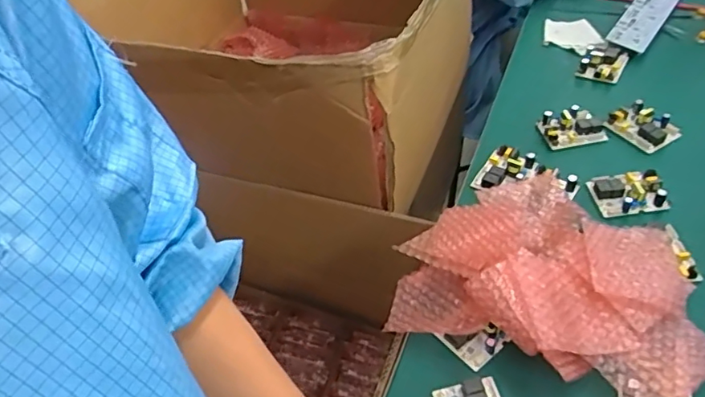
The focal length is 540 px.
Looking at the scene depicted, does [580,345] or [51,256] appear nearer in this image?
[51,256]

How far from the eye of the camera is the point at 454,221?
64.1 cm

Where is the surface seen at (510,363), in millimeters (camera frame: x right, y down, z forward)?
(163, 171, 564)

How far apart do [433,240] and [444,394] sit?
0.547 feet

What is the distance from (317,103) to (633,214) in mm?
413

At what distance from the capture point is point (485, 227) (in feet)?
1.994

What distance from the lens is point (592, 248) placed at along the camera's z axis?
593mm

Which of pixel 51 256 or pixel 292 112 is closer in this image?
pixel 51 256

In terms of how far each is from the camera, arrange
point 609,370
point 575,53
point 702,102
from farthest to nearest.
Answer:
point 575,53
point 702,102
point 609,370

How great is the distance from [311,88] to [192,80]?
0.555ft

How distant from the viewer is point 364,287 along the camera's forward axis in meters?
0.883

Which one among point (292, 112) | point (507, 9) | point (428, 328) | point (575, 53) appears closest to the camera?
point (428, 328)

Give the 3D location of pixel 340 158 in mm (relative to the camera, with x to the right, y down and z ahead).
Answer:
(-15, -51, 705)

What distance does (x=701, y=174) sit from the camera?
73.0 cm

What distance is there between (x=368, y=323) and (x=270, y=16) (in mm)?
757

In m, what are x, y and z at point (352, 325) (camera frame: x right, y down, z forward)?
(-0.001, 0.221, 0.948)

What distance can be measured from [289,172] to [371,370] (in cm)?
37.1

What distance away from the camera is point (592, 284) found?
0.556 meters

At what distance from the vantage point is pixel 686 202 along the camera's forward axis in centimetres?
71.3

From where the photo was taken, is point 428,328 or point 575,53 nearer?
point 428,328

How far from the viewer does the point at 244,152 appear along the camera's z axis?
0.759 metres

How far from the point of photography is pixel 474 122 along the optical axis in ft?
4.790

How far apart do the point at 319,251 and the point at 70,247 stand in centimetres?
69.5
